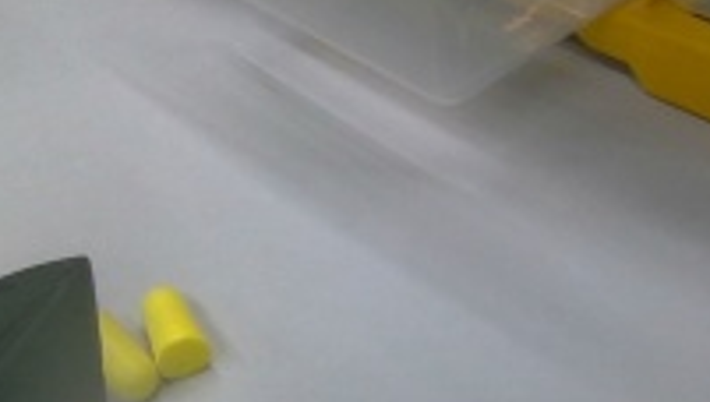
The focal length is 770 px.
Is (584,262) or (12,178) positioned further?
(12,178)

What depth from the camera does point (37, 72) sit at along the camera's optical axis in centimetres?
29.2

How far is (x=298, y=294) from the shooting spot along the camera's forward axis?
199 millimetres

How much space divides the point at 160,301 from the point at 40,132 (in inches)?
4.13

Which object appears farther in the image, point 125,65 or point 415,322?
point 125,65

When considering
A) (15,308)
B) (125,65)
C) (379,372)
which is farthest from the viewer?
(125,65)

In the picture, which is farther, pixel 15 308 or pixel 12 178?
pixel 12 178

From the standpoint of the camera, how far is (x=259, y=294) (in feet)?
0.656

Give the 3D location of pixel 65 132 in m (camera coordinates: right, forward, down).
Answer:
(-0.097, 0.261, -0.023)

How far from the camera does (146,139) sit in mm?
255

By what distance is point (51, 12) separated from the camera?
329mm

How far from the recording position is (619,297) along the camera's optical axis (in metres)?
0.189

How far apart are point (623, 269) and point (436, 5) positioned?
83 millimetres

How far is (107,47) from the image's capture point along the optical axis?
11.88 inches

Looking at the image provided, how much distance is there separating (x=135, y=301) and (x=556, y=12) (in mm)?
143

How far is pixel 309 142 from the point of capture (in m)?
0.247

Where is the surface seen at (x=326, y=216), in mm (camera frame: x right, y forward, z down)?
(-8, 220, 5)

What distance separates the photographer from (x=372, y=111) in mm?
257

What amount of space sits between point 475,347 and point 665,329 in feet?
0.151

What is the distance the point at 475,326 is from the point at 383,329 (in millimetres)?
23

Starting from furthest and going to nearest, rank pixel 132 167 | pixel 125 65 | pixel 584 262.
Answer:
pixel 125 65 > pixel 132 167 > pixel 584 262

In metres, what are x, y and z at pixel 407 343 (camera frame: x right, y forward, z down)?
(0.013, 0.185, 0.035)
